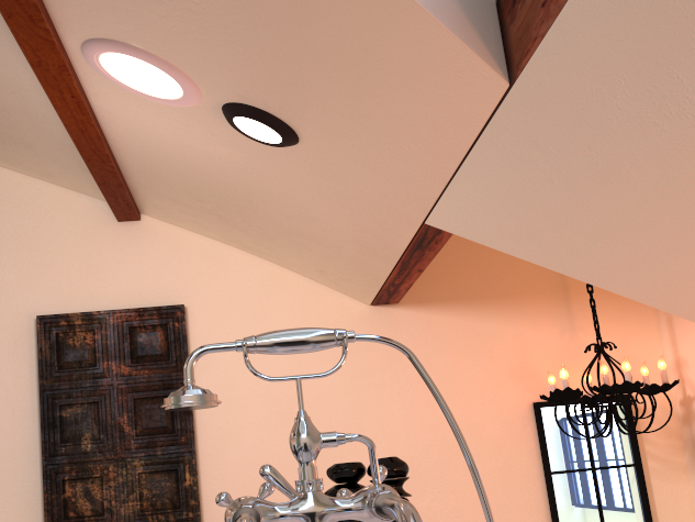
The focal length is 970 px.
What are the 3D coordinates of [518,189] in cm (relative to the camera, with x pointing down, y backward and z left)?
(-17, -229, -40)

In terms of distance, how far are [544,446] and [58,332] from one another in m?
2.21

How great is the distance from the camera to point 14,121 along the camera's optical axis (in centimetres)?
368

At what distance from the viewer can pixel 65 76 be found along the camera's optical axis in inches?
113

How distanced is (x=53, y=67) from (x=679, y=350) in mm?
2976

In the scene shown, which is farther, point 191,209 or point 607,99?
point 191,209

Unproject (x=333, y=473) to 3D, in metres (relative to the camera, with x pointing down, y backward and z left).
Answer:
(0.63, -2.89, 0.04)

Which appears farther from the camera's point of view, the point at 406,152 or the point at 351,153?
the point at 351,153

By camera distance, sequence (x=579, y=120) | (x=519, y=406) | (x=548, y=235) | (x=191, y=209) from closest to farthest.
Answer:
(x=579, y=120)
(x=548, y=235)
(x=191, y=209)
(x=519, y=406)

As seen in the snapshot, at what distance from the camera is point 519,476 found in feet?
14.2

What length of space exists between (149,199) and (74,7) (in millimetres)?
1739

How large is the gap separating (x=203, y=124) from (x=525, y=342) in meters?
2.11

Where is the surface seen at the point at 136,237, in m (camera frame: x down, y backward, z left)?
(-0.11, -4.45, 0.97)

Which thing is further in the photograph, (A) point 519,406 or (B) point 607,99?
(A) point 519,406

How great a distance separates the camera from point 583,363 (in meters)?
4.49

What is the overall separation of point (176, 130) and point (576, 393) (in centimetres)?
193

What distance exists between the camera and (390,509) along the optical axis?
980mm

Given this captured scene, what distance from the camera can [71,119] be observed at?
3.19m

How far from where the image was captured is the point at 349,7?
76.8 inches

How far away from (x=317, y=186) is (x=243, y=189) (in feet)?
1.58

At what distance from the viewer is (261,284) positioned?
445 cm

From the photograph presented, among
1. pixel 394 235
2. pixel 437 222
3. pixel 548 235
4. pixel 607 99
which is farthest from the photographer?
pixel 394 235

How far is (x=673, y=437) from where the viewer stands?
4.44 meters
